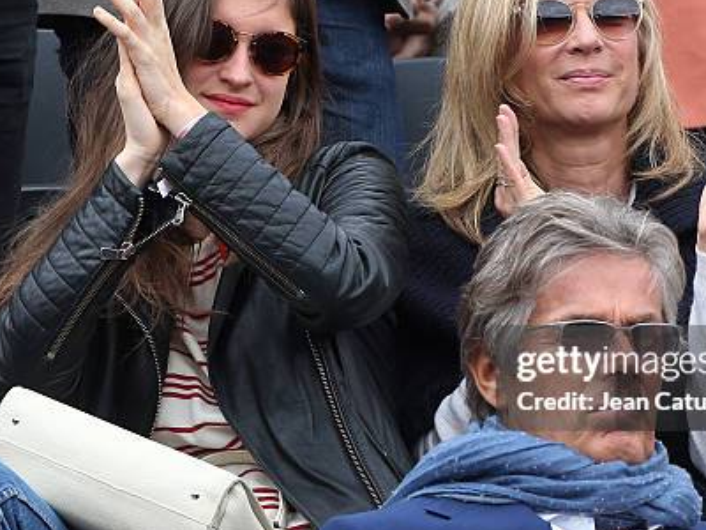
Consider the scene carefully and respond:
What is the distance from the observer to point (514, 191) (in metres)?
7.73

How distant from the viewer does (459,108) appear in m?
8.25

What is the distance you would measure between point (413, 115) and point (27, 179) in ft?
3.25

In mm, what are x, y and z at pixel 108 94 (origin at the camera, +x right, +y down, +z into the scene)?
(-417, -291, 7972)

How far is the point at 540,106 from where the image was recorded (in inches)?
318

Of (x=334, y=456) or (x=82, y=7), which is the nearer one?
(x=334, y=456)

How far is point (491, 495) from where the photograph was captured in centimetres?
590

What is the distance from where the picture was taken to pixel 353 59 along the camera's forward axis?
902 centimetres

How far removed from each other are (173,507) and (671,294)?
0.77m

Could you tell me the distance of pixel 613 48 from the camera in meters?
8.04

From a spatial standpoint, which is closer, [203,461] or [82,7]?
[203,461]

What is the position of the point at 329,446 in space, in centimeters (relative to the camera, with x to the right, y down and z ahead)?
(-4, 28, 720)

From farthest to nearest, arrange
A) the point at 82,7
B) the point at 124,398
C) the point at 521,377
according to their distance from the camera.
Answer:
the point at 82,7
the point at 124,398
the point at 521,377

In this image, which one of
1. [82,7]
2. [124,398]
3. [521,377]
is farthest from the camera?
[82,7]

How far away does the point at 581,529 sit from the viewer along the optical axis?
19.4ft

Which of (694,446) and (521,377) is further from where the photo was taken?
(694,446)

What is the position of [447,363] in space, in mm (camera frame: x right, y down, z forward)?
(156, 162, 7710)

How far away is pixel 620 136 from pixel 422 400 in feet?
2.42

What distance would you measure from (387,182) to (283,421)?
0.72 m

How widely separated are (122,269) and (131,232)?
0.19 feet

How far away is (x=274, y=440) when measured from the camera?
7.18 meters

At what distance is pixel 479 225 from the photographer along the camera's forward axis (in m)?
7.91

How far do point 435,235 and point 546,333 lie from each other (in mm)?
1822
